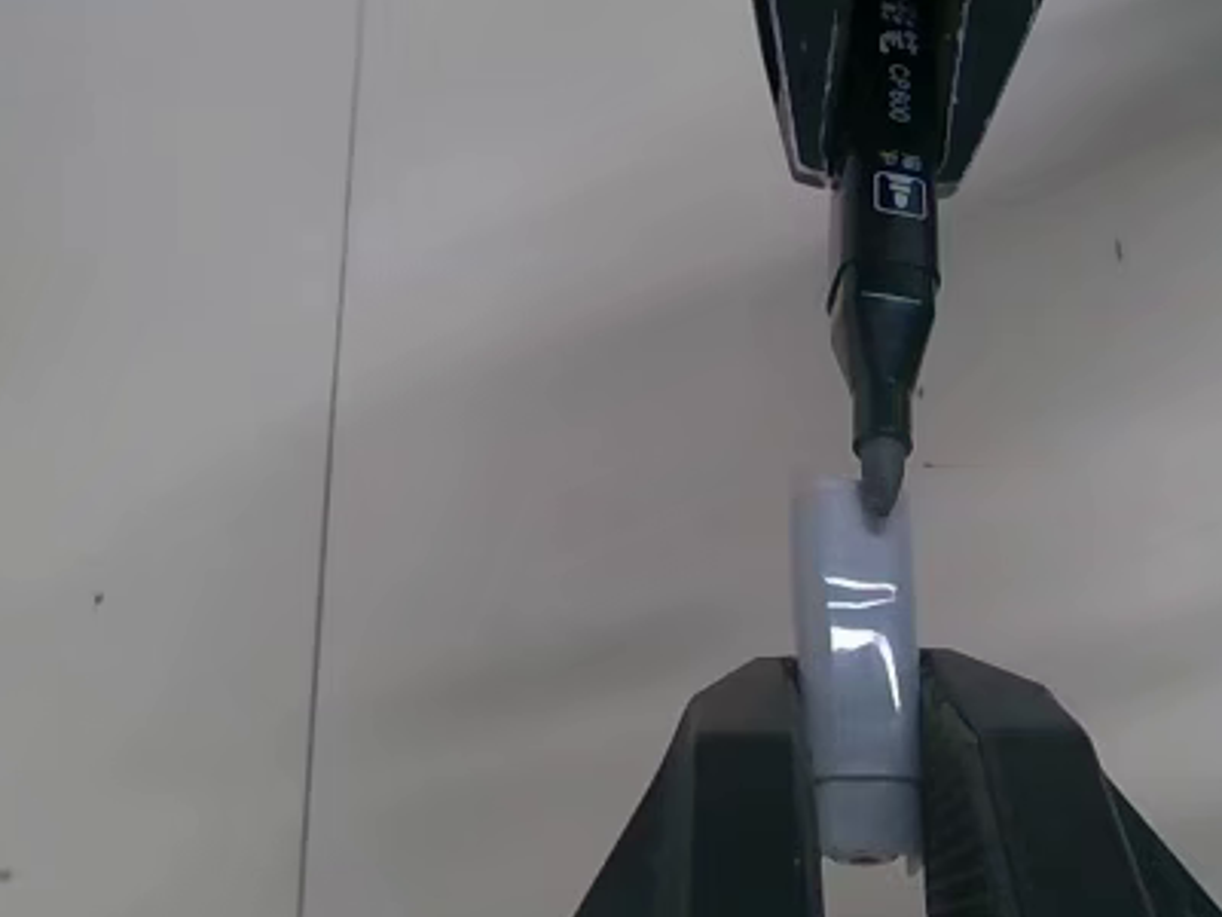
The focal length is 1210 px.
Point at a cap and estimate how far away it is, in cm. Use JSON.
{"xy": [856, 664], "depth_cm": 9.4}
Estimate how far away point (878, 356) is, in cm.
10.2
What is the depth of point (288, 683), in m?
0.258
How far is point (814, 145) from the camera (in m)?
0.110
